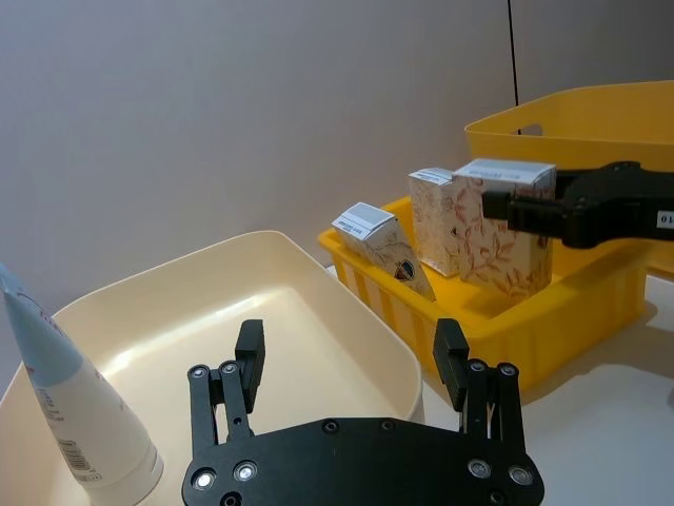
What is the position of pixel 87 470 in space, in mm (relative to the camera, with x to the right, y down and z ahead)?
(-153, 133, 253)

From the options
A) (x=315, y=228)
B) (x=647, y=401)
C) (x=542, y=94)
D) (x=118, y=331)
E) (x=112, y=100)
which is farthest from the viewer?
(x=542, y=94)

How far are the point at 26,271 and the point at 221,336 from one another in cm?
20.2

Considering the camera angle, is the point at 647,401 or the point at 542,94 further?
the point at 542,94

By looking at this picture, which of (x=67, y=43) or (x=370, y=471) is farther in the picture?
(x=67, y=43)

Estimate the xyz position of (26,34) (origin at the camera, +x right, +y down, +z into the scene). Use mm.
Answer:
(-265, -189, 352)

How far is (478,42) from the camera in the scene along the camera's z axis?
0.522 metres

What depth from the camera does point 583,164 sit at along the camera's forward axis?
1.184ft

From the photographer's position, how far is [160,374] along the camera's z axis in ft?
1.332

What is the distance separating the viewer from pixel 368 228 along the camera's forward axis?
1.095 ft

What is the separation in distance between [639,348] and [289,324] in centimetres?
29.6

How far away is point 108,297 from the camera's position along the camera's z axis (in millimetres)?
436

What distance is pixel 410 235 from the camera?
0.473 m

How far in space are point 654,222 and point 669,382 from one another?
113 millimetres

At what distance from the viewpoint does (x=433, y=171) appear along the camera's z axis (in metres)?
0.417

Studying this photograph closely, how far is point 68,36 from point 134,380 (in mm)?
322

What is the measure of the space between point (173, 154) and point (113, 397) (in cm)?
25.8

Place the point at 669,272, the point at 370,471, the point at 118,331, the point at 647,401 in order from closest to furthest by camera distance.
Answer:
the point at 370,471 < the point at 647,401 < the point at 669,272 < the point at 118,331

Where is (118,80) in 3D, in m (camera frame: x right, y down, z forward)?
(-0.205, -0.164, 0.387)

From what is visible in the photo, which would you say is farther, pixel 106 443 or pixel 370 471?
pixel 106 443

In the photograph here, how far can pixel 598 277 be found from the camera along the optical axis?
0.837 ft

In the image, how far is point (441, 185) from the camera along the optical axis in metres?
0.382

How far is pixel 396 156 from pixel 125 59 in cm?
31.4
